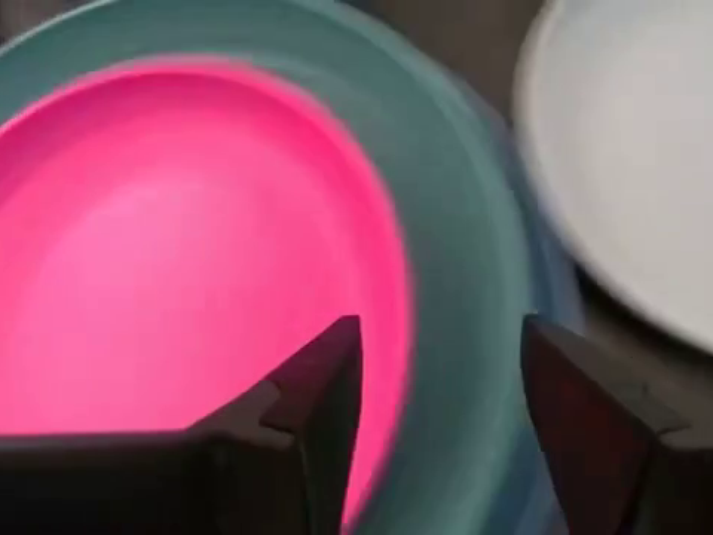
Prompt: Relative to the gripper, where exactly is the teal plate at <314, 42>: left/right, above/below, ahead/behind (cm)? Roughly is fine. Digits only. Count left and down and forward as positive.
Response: (+4, -7, +11)

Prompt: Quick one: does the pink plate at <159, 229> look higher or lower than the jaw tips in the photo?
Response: higher

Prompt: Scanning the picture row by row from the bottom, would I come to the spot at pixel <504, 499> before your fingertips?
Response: yes

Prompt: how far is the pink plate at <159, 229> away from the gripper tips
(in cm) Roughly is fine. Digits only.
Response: 13

